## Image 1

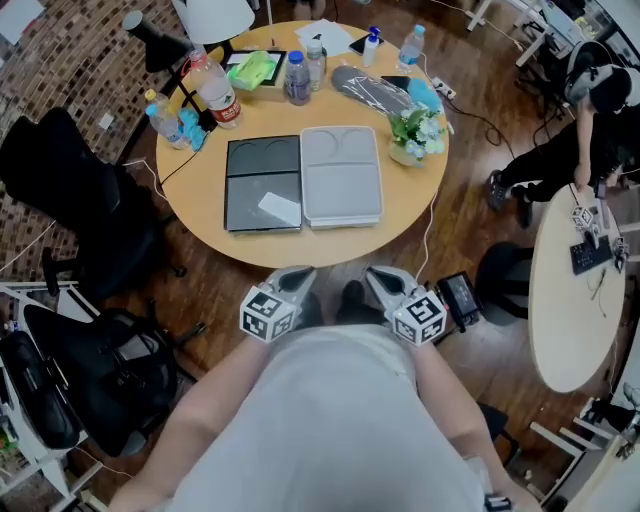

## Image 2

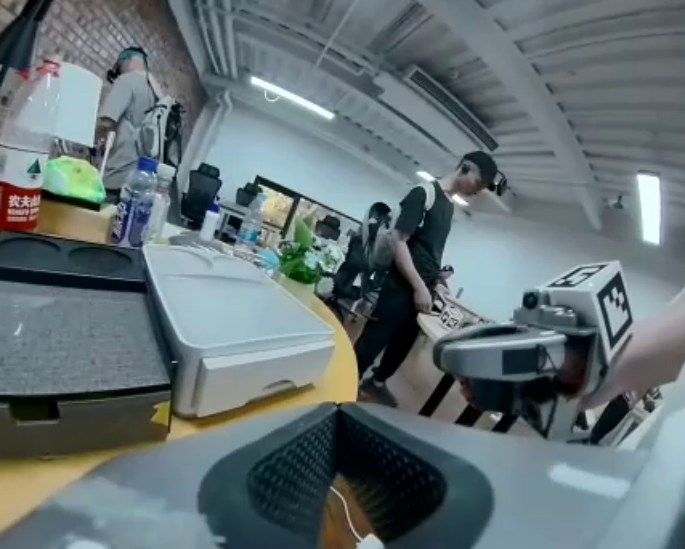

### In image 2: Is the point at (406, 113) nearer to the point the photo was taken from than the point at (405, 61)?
No.

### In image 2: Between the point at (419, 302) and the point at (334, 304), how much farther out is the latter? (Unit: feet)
5.9

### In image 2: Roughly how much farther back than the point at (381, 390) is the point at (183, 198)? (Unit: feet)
4.2

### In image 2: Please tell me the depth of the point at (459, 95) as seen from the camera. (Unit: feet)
7.3

